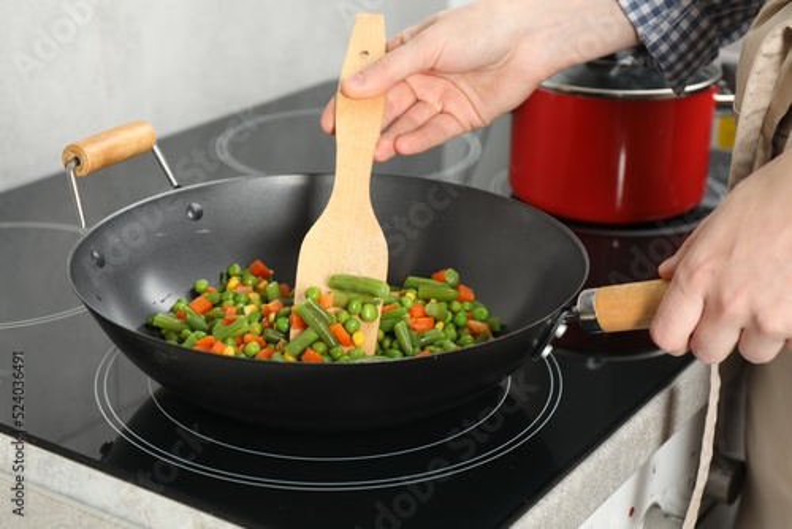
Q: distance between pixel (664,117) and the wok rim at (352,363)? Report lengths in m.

It's about 0.450 m.

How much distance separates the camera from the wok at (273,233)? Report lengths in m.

The camera is 1.275 m from the wok at (273,233).

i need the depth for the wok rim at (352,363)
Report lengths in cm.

100.2 cm from the camera.

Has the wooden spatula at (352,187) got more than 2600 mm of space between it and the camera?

nope

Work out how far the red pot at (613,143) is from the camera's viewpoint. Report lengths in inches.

53.3 in.

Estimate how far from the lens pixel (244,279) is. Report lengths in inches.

About 48.6 in.

